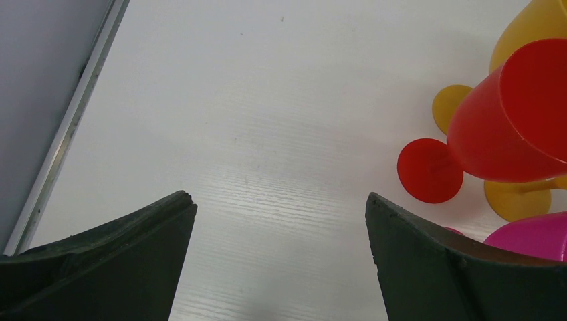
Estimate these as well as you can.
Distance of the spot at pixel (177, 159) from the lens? 31.5 centimeters.
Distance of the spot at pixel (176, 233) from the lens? 12.6 centimeters.
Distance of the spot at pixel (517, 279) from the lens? 4.8 centimeters.
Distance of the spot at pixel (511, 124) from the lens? 15.9 centimeters.
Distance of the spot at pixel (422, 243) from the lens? 8.4 centimeters.
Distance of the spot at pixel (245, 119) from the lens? 33.0 centimeters.
